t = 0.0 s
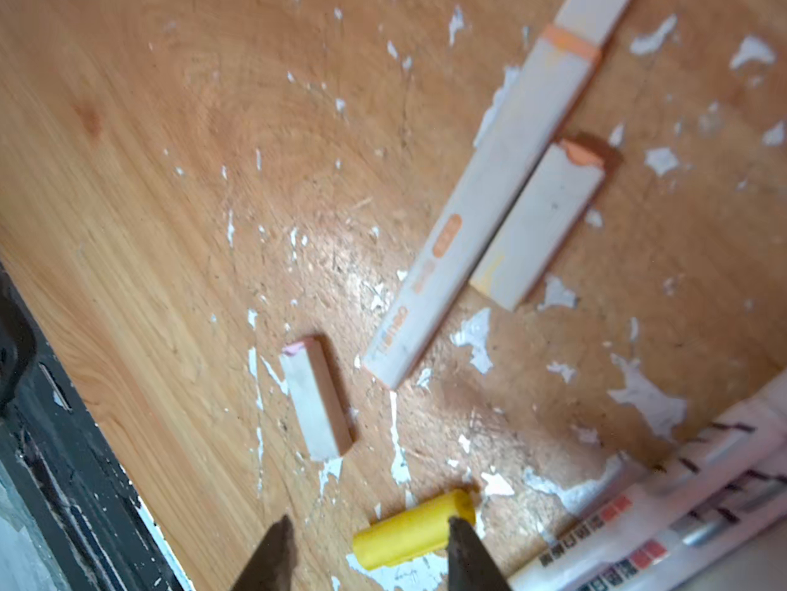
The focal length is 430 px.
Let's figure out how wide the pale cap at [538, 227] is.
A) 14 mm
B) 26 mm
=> A
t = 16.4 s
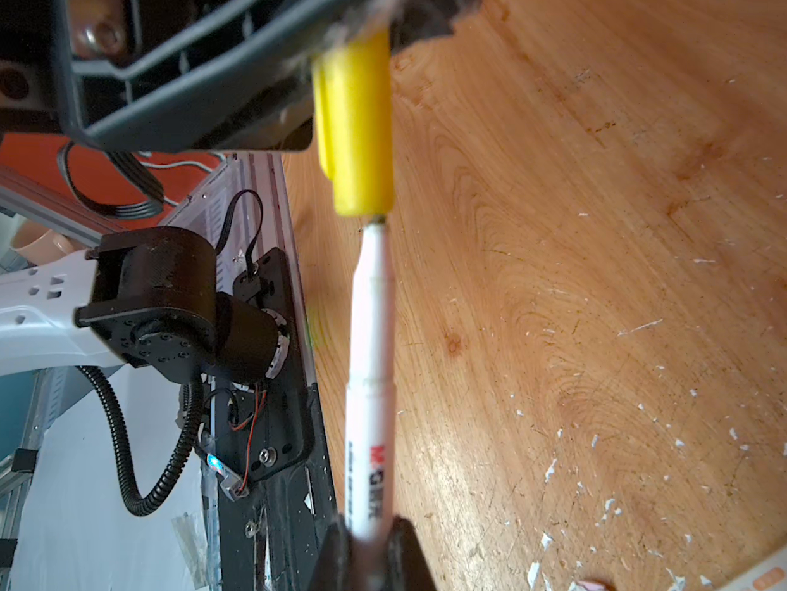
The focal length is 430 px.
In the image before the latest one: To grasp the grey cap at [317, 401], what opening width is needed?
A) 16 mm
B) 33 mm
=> A
